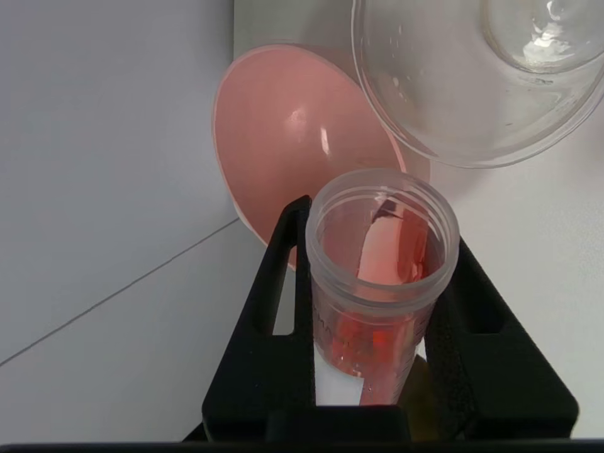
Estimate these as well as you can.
### How far do you reckon the point at x=60, y=358 is from the point at x=523, y=280?
A) 79.0 centimetres
B) 161.2 centimetres
C) 38.8 centimetres
D) 19.0 centimetres
C

### Depth estimate for the point at x=27, y=357, please.
A) 53.7 centimetres
B) 83.6 centimetres
C) 34.5 centimetres
D) 22.2 centimetres
C

### Please tell me the depth of the point at x=34, y=134 as seen from the camera.
A) 25.4 centimetres
B) 47.3 centimetres
C) 88.0 centimetres
D) 163.9 centimetres
A

### Can you tell how far the point at x=563, y=197 is from the camera?
A) 35.3 centimetres
B) 13.4 centimetres
C) 21.8 centimetres
D) 57.3 centimetres
C

